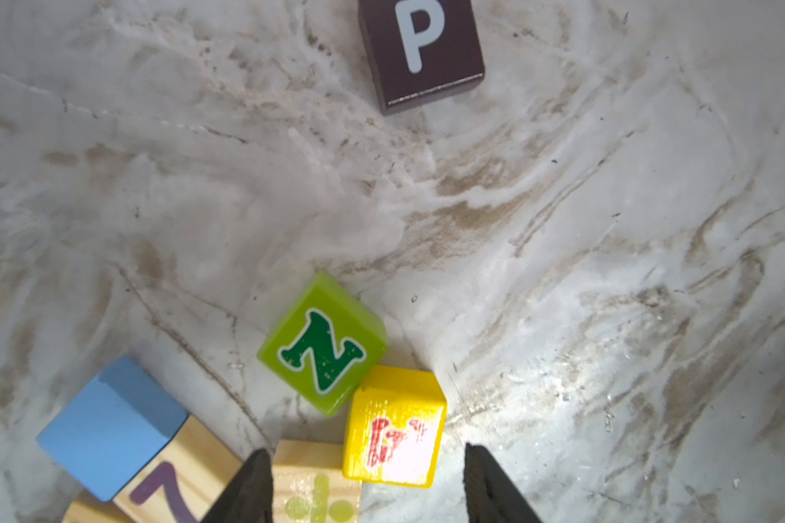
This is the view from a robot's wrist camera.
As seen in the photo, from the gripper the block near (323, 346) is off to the left.
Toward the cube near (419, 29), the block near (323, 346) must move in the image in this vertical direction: up.
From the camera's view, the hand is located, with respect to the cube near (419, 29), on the left.
